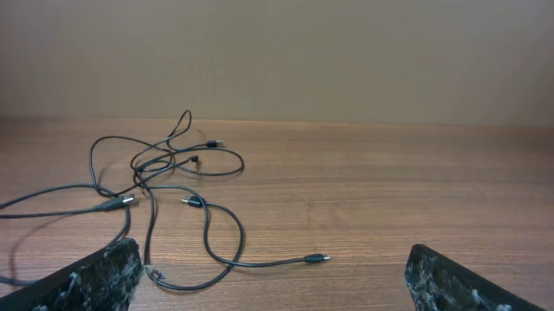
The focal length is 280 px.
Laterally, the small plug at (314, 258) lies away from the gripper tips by 3.9cm right.
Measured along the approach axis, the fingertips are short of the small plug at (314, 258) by 14.7cm.
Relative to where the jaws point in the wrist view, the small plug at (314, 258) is 15.5cm down.
